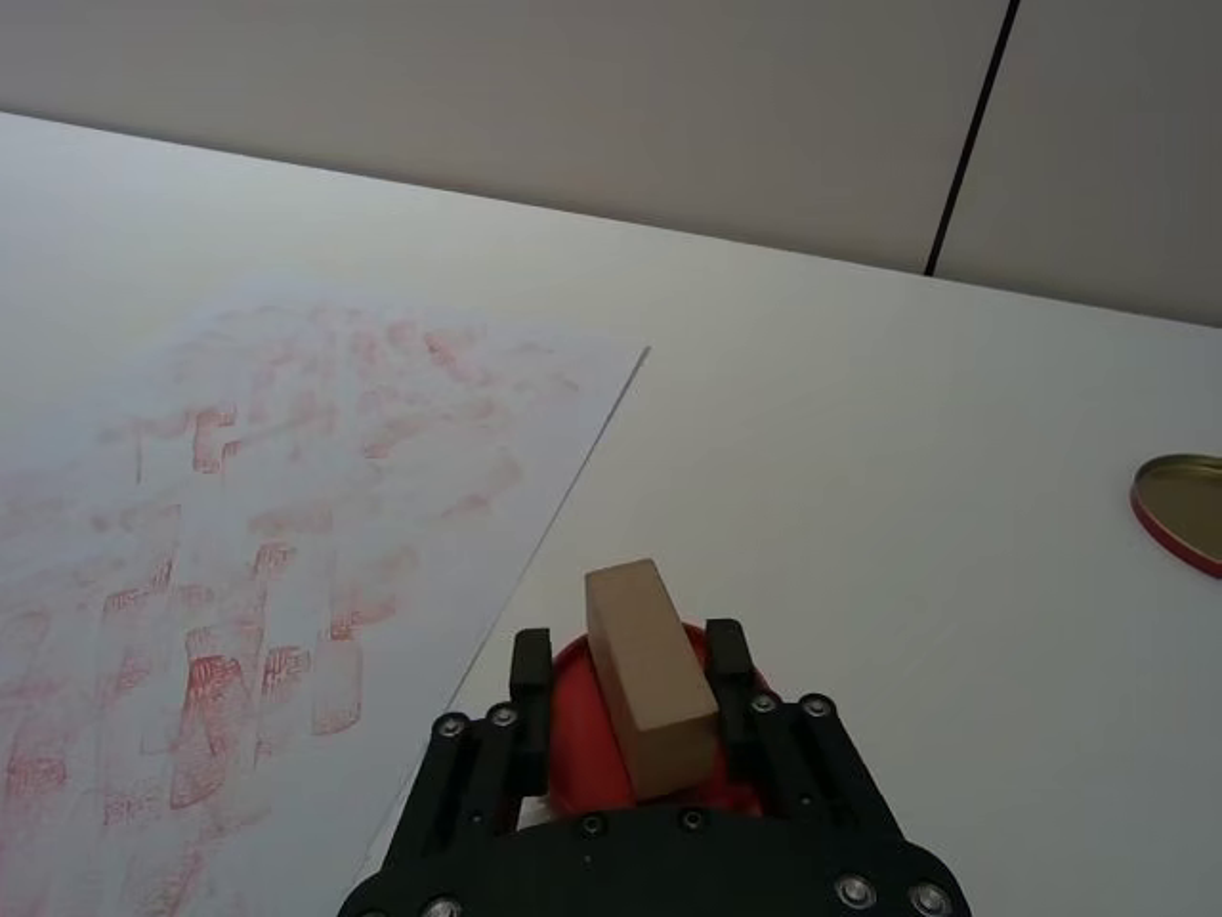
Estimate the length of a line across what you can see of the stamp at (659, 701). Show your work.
Actual span ≈ 4.8 cm
Endpoints: (615, 566), (688, 787)
Span in the image = √((688 - 615)² + (787 - 566)²) = 233 px
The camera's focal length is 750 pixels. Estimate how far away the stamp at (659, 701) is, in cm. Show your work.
Distance = focal length · actual span / span in the image = 750 · 4.8 / 233 = 15.5 cm
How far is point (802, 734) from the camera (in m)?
0.141
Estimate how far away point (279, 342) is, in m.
0.317
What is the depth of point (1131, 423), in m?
0.297
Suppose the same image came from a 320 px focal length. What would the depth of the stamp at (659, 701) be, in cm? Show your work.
Distance = focal length · actual span / span in the image = 320 · 4.8 / 233 = 6.6 cm
